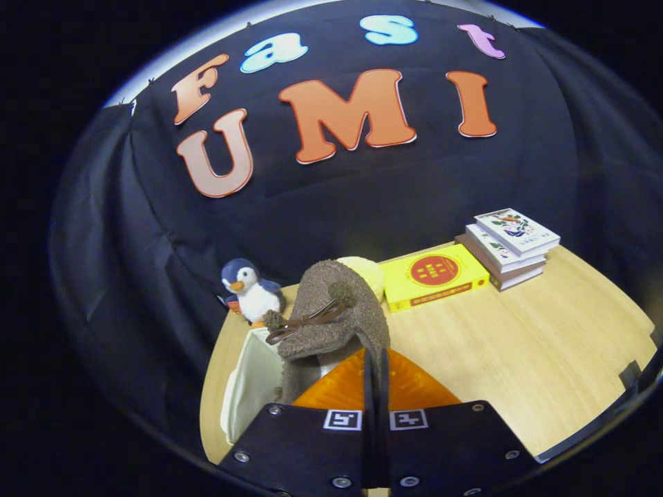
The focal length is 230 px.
Question: camera-to-toy penguin at (248, 290) minus camera-to-point (530, 384), in millimetres? Digits only.
Answer: 360

Question: The yellow book at (436, 275) is further than the wooden table at (529, 353) by how much, in millimetres? Digits only.
Answer: 257

Question: what depth is point (291, 191) at
(in millimetres) Digits only.
Answer: 686

Question: Point (408, 286) or point (559, 332), which one's closer?
Answer: point (559, 332)

Question: what depth is point (253, 400) at
(in millimetres) Digits only.
Answer: 273

Question: Give the depth of point (515, 168) relative to the camera. (in millimetres) Digits only.
Answer: 579

Question: Depth to point (453, 130), please. (in millimetres) Digits only.
Answer: 542

